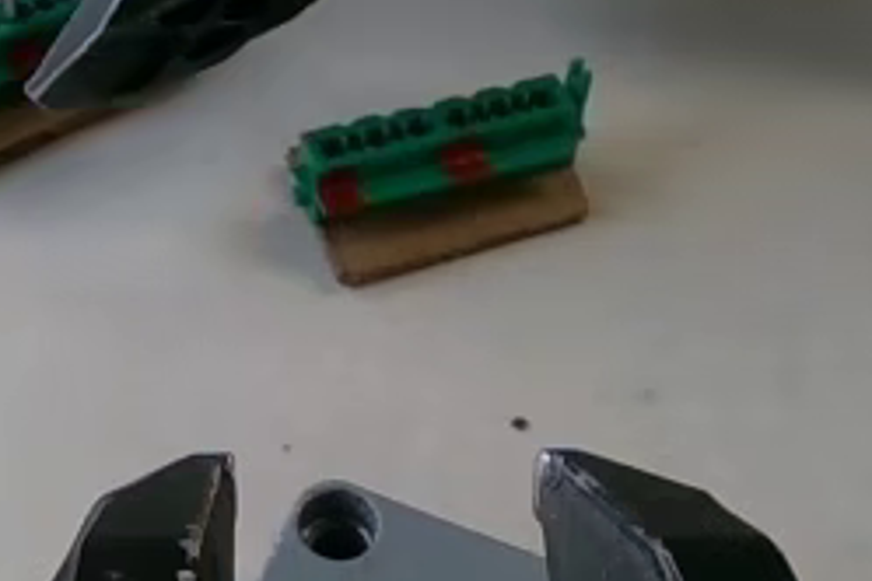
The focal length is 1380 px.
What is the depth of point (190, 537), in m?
0.081
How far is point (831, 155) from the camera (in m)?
0.237
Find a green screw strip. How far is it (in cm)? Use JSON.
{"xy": [450, 145], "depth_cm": 21.6}
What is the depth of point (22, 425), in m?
0.207
